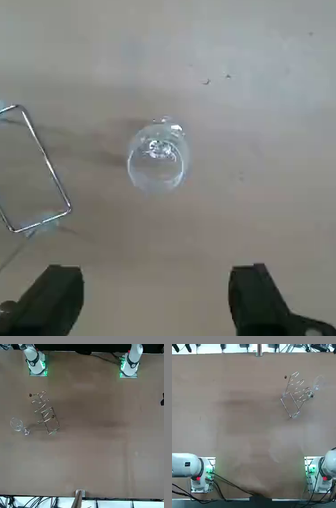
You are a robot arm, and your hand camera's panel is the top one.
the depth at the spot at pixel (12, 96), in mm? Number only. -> 558
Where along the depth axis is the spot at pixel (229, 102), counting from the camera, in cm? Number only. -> 55.4
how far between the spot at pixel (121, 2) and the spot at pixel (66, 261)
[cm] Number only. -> 44.5
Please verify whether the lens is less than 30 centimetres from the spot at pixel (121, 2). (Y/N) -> N
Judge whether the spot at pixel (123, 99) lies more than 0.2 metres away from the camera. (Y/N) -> Y
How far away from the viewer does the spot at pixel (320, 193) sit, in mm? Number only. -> 589
